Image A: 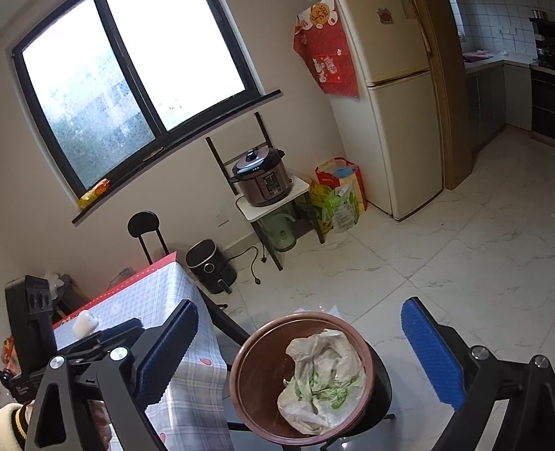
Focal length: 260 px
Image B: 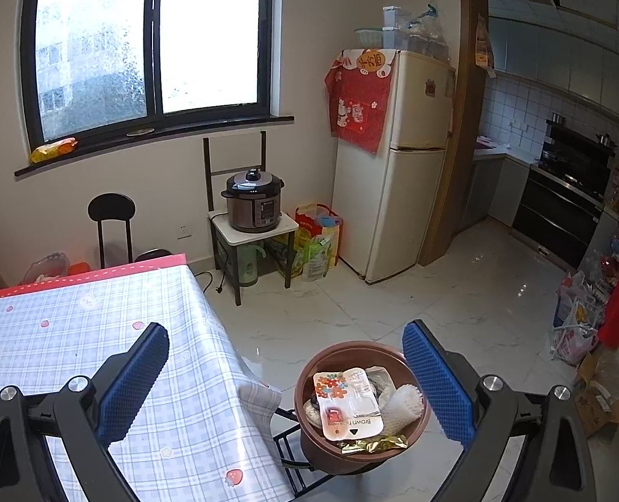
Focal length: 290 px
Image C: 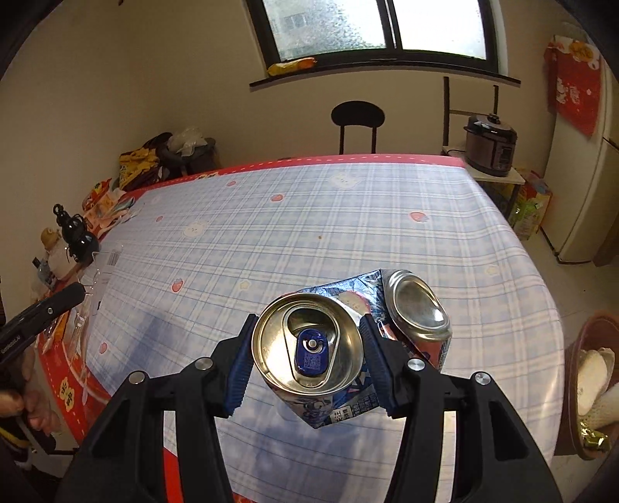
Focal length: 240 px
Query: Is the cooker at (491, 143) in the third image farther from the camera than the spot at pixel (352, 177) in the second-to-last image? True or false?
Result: False.
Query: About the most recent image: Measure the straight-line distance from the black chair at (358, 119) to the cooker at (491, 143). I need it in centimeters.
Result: 62.9
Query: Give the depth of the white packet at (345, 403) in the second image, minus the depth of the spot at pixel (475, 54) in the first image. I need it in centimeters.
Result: -108.8
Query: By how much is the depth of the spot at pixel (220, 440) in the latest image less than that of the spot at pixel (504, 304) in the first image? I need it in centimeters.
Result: 60.3
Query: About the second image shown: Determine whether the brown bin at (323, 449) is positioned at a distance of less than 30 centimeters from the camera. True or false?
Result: False.
